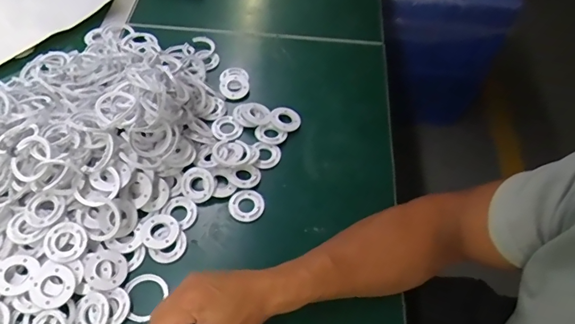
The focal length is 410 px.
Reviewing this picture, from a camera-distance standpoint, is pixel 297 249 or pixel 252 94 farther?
pixel 252 94

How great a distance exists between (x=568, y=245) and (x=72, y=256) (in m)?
0.466

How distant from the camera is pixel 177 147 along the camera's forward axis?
53.7cm

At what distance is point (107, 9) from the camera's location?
73.9cm

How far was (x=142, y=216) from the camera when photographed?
0.518 m

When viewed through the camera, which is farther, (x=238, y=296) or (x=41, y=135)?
(x=41, y=135)

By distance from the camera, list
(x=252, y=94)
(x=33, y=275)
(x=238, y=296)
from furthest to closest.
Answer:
(x=252, y=94) > (x=33, y=275) > (x=238, y=296)

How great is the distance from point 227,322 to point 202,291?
35 mm

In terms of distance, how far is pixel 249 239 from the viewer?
503mm

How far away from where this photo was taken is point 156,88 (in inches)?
18.67

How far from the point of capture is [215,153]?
1.779 ft

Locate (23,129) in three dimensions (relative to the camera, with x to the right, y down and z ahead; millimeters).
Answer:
(-309, -38, 482)

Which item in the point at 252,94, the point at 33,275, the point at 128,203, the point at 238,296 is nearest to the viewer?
the point at 238,296

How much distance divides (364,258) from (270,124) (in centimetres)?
25.0

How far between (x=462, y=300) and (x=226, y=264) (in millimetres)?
301

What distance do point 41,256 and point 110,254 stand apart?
0.070m

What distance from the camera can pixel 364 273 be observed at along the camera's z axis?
424mm

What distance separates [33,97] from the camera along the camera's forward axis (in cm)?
53.6

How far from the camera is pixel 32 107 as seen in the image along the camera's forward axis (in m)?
0.526

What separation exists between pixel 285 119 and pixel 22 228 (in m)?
0.356

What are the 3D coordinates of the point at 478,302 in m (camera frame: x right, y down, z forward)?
(0.239, 0.177, 0.517)

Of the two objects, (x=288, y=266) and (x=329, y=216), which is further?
(x=329, y=216)

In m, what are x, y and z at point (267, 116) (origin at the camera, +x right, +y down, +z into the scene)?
(-0.030, -0.067, 0.602)
